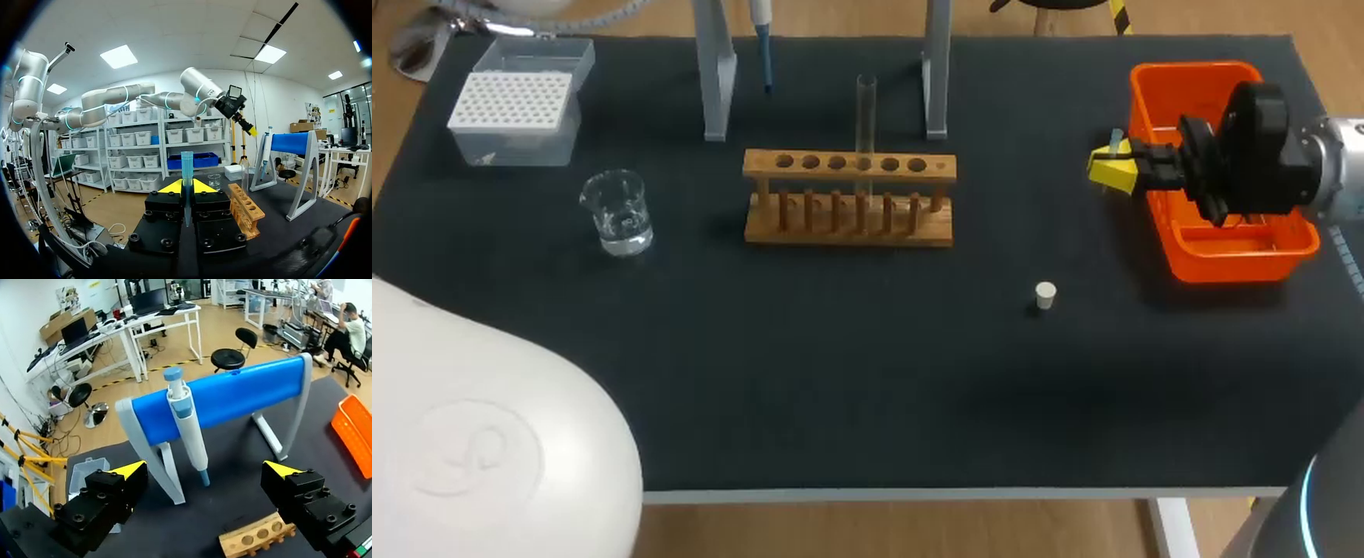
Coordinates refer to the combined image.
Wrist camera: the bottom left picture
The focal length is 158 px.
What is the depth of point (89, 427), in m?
1.393
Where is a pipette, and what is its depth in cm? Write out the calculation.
Position in the image: (188, 424)
Opposite edges: (178, 429), (199, 424)
Apparent size = √((199 - 178)² + (429 - 424)²) = 22 px
True size ≈ 2.3 cm
Distance from the camera = focal length × true size / apparent size = 158 × 2.3 / 22 = 16.5 cm
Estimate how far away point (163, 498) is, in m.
0.328
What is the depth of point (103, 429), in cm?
139.6
